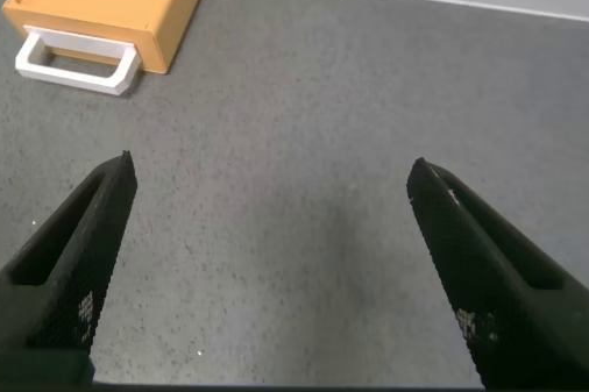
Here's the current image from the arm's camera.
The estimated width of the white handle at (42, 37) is 2.5 in.
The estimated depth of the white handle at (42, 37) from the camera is 18.7 in.
